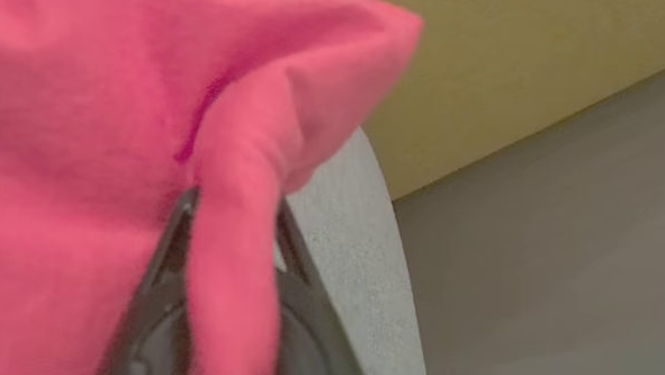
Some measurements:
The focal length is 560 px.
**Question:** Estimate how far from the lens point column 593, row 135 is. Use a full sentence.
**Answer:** Point column 593, row 135 is at a depth of 0.523 m.

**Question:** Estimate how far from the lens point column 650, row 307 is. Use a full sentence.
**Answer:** Point column 650, row 307 is at a depth of 0.476 m.

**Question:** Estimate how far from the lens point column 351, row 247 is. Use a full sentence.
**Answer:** Point column 351, row 247 is at a depth of 0.283 m.

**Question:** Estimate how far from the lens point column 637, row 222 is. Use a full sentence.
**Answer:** Point column 637, row 222 is at a depth of 0.492 m.

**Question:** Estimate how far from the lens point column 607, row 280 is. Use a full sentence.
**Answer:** Point column 607, row 280 is at a depth of 0.499 m.

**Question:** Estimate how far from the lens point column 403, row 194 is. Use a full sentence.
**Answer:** Point column 403, row 194 is at a depth of 0.610 m.

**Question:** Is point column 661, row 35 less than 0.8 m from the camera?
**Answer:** yes

